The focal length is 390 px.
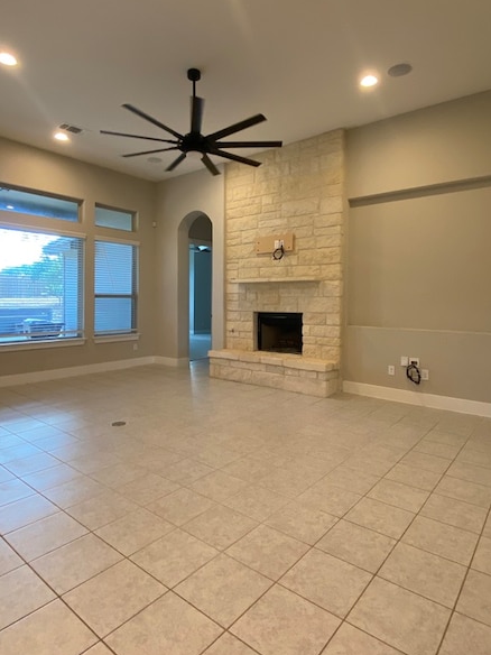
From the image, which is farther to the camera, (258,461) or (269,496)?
(258,461)

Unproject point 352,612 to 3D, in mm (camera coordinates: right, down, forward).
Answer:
(444, 1169, 1683)

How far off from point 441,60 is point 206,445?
418 cm

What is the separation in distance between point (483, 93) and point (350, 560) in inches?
188

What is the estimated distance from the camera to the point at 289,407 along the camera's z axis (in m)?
4.63

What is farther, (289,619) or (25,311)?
(25,311)

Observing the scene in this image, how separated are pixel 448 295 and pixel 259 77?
10.5ft

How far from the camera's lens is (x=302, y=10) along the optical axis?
289cm

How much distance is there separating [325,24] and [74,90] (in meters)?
2.77

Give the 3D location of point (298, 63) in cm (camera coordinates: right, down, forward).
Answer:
(52, -255, 359)

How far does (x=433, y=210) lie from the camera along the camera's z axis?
15.1 ft

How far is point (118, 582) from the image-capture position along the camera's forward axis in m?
1.86

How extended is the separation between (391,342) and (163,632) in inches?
162

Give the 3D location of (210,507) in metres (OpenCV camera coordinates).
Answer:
(-0.21, 1.09, 2.46)

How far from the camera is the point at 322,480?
111 inches

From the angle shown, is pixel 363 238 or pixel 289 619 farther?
pixel 363 238

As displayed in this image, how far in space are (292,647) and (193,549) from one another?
71 centimetres

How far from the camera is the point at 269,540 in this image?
215 centimetres

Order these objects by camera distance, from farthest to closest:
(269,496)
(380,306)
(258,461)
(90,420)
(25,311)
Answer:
(25,311), (380,306), (90,420), (258,461), (269,496)

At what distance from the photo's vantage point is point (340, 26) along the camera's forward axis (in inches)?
121

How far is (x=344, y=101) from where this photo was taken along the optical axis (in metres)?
4.32

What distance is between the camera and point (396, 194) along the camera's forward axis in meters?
4.84

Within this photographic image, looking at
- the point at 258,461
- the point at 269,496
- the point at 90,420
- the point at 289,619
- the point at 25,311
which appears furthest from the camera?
the point at 25,311
